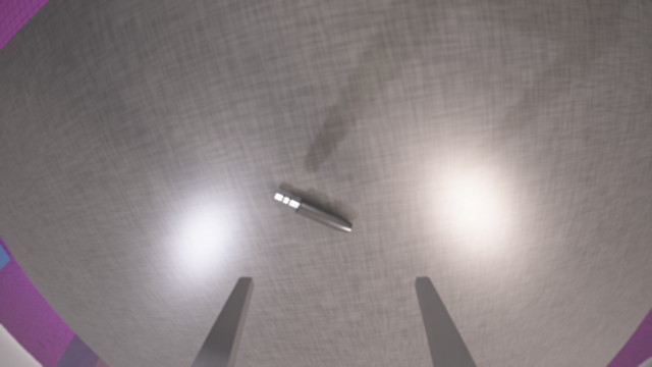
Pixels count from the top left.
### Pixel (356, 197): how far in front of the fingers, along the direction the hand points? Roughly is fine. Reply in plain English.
The approach-axis offset between the TCP and pixel (356, 197) is 4 cm.

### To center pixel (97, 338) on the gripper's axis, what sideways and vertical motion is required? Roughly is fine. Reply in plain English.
The planar move that aligns the end effector with pixel (97, 338) is 29 cm to the left and 20 cm down.

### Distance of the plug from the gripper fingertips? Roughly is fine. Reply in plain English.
The gap from the gripper tips to the plug is around 4 cm.

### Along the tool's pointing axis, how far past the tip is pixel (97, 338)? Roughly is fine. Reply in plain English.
The approach depth from the fingertips to pixel (97, 338) is about 4 cm.

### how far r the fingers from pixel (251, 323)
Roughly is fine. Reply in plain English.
Distance from the fingertips to pixel (251, 323): 13 cm.

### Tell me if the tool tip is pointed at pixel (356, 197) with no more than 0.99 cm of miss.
no

